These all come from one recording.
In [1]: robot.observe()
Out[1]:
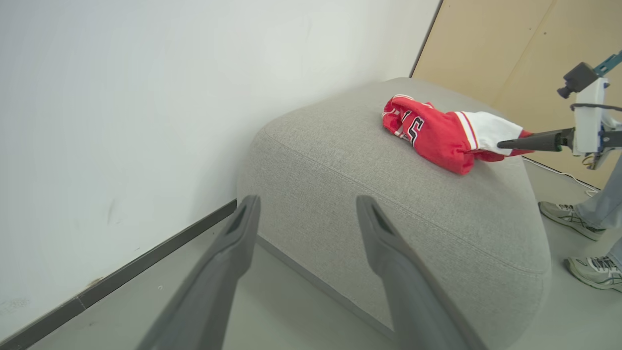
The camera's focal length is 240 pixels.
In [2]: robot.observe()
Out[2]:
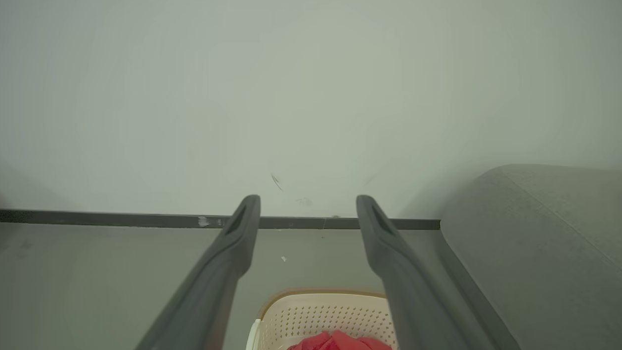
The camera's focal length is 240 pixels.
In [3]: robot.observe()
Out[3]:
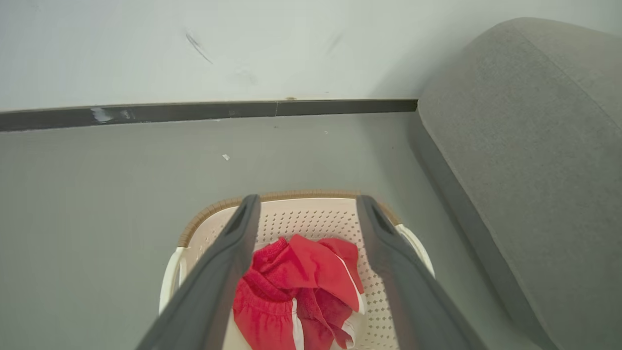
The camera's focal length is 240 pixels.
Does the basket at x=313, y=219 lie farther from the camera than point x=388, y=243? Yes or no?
Yes
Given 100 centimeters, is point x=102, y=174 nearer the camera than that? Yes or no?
Yes
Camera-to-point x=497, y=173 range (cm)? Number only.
41.1
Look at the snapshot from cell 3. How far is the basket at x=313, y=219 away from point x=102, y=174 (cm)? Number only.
41.0
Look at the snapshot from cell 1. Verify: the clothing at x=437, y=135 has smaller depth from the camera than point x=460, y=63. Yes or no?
Yes
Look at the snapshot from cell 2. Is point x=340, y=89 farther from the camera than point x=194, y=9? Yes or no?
Yes
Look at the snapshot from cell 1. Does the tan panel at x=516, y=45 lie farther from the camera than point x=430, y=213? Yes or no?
Yes
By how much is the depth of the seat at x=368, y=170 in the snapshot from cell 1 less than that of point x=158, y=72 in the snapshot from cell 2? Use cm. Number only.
7.2
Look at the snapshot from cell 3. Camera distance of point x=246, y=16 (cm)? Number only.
41.5
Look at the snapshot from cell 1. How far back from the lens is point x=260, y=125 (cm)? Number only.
65.3
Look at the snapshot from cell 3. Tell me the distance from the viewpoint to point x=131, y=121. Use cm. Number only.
52.5
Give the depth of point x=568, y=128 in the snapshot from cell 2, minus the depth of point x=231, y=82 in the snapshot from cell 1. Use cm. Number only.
15.3
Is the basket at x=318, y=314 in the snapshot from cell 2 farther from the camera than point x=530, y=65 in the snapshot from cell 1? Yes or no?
No
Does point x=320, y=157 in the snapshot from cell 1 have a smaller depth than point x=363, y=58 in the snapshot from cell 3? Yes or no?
Yes
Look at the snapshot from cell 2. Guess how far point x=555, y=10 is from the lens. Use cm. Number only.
47.5
